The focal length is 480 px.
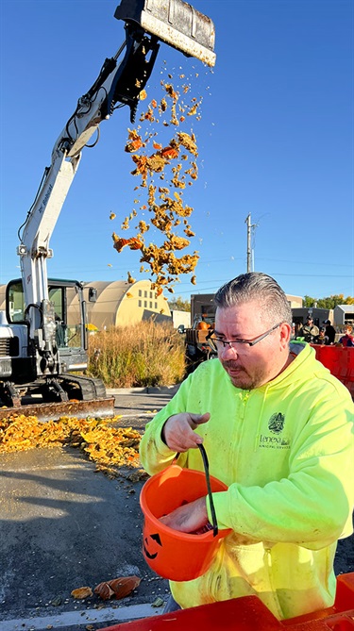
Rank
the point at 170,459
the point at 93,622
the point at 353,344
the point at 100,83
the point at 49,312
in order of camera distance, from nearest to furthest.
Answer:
the point at 170,459
the point at 93,622
the point at 100,83
the point at 49,312
the point at 353,344

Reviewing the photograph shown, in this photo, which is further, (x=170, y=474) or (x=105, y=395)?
(x=105, y=395)

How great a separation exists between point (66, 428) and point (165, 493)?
648 centimetres

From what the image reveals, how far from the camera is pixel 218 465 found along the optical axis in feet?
5.97

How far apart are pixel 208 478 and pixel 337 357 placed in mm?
7625

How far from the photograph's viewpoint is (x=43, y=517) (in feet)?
15.6

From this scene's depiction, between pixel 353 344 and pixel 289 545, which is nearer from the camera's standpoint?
pixel 289 545

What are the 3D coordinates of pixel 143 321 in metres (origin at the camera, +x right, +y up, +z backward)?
(-1.26, -0.21, -17.69)

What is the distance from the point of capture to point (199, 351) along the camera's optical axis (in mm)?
16281

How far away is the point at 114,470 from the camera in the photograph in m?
6.02

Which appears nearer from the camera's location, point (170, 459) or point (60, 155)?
point (170, 459)

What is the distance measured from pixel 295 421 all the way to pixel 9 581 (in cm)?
312

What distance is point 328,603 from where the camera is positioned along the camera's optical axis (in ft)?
5.37

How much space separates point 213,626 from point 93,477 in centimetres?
473

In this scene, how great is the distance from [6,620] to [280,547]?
2507 millimetres

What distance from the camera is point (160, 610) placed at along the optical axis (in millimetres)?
3264

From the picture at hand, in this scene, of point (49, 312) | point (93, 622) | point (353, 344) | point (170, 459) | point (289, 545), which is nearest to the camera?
point (289, 545)

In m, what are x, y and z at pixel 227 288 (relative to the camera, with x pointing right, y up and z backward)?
(0.18, 0.10, -1.73)

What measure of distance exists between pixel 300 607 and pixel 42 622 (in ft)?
7.52

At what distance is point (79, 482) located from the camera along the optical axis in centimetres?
567

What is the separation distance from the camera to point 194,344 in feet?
54.8

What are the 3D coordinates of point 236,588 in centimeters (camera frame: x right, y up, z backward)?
(20, -93, -162)

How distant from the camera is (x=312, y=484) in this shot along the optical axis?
139cm
